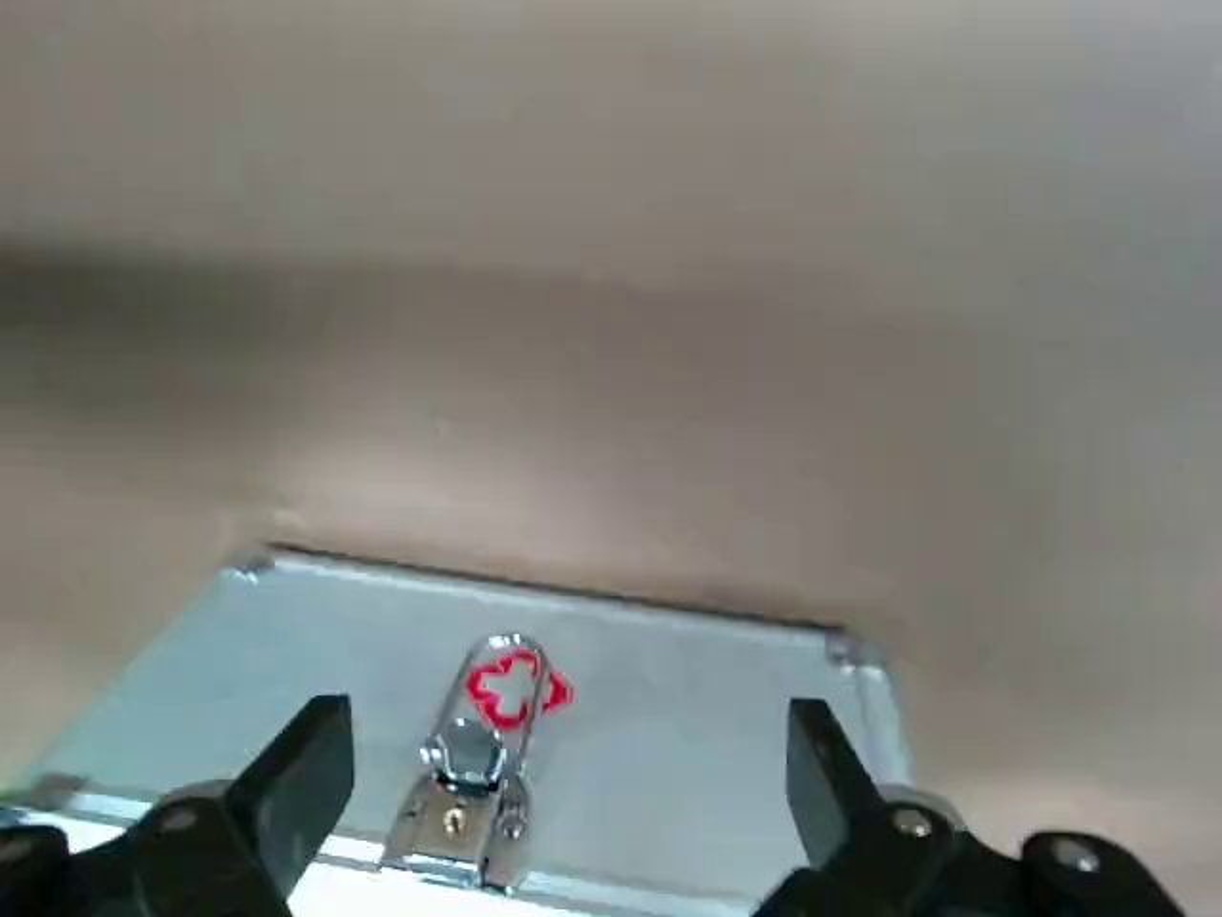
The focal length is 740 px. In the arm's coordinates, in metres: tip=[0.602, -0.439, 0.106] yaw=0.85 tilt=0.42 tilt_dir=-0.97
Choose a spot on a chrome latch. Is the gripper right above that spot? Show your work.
Chrome latch: pixel (464, 816)
Where the gripper would land: (629, 459)
Gap right in the picture: about -0.028 m
Gap up in the picture: about -0.041 m
Picture right, in the arm's axes = (cos(yaw), sin(yaw)) = (cos(0.85), sin(0.85)) = (0.660, 0.751)
Picture up, in the arm's axes = (-sin(yaw), cos(yaw)) = (-0.751, 0.660)
Move = gap right * picture right + gap up * picture up = -0.028 * (0.660, 0.751) + (-0.041) * (-0.751, 0.660) = (0.012, -0.048) m
New position = tip + move = (0.602, -0.439) + (0.012, -0.048) = (0.614, -0.487) m
Distance to move = sqrt(0.012^2 + (-0.048)^2) = 0.049 m
Lined up (within 0.02 m)? 0.049 >= 0.02, so no
